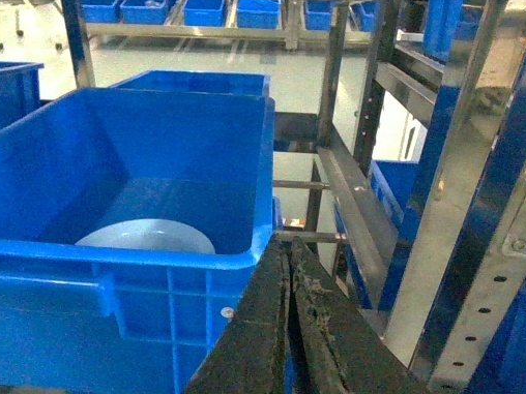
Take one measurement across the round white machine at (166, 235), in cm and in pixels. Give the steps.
Actual size: about 15.0 cm
Edges: (95, 231), (207, 238)
Size in the image = sqrt((207 - 95)^2 + (238 - 231)^2) = 112 px
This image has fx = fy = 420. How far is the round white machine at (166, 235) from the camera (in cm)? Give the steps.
Distance = focal length * actual size / size in the image = 420 * 15.0 / 112 = 56.2 cm
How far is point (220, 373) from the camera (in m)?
0.061
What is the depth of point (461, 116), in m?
0.318
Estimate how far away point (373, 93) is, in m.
1.038
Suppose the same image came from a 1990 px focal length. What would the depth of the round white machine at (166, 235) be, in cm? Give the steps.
Distance = focal length * actual size / size in the image = 1990 * 15.0 / 112 = 266.5 cm
